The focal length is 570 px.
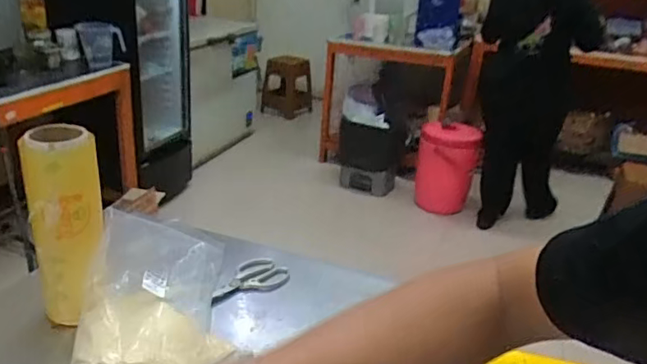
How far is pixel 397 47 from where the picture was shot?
106.47 inches

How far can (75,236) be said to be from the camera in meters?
0.830

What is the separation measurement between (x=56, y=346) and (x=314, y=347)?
67.6cm

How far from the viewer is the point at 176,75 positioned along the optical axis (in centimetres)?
281.2

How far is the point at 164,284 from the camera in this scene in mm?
935

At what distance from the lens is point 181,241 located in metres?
1.009

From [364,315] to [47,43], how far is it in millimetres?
2339

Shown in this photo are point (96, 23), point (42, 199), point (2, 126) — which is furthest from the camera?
point (96, 23)

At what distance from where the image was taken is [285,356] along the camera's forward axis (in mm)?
382

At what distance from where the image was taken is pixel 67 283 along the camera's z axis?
2.840 feet

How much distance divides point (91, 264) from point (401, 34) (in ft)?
6.917

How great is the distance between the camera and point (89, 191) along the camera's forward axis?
862 millimetres

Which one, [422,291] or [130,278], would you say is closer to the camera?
[422,291]

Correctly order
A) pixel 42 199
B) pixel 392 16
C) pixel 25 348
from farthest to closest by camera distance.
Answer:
pixel 392 16, pixel 25 348, pixel 42 199

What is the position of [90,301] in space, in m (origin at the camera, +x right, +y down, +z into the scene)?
(-0.347, 0.178, 0.818)

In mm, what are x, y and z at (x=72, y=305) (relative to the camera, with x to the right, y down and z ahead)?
(-405, 198, 884)

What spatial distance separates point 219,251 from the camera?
1071 millimetres

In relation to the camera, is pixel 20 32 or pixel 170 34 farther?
pixel 170 34

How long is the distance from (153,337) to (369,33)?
206.0 cm

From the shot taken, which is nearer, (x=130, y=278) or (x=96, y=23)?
(x=130, y=278)

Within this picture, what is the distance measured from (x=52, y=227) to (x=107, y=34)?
6.002 feet

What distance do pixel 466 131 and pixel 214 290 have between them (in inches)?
77.23

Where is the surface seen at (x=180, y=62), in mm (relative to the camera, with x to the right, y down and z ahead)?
(-716, -597, 2815)
